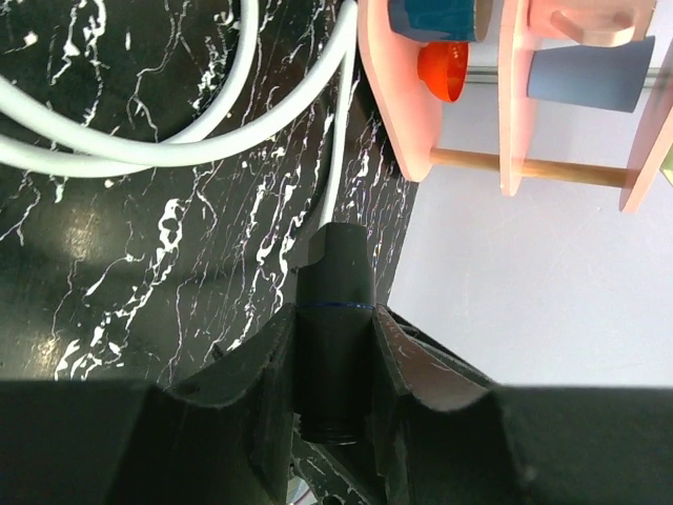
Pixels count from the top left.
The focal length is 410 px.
1. Compute the depth of the spot at column 373, row 154 in camera coordinates. Tell me briefly.
About 63.3 cm from the camera.
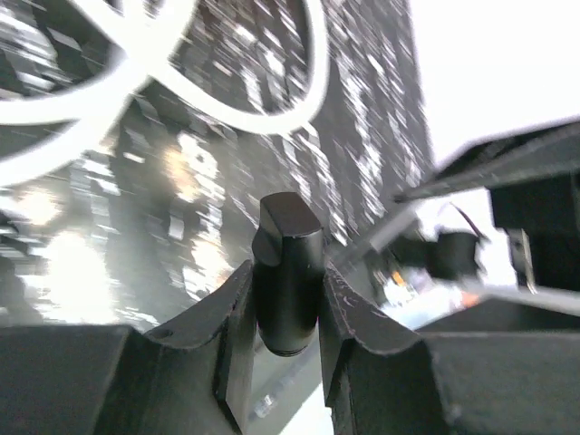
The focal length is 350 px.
2. Compute the depth of the spot at column 280, row 67 in camera coordinates. Tell me briefly.
About 42.2 cm from the camera.
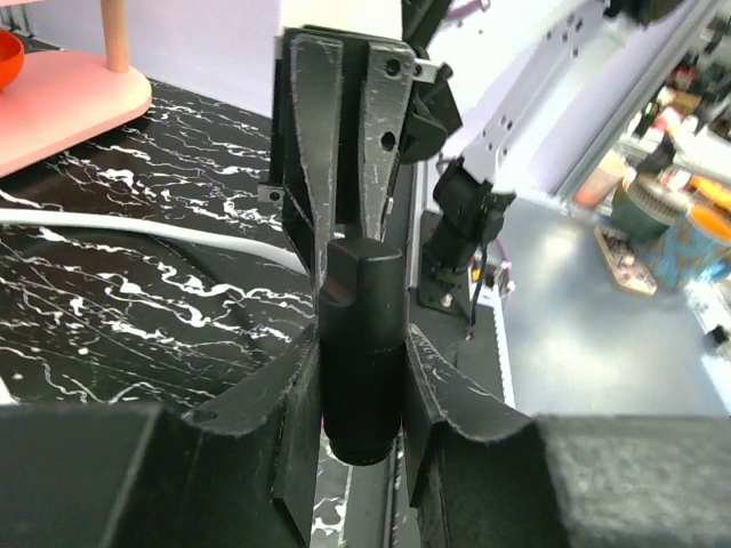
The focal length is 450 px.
3. Compute the depth of the spot at column 16, row 175 in camera coordinates. Tell me briefly.
About 50.5 cm from the camera.
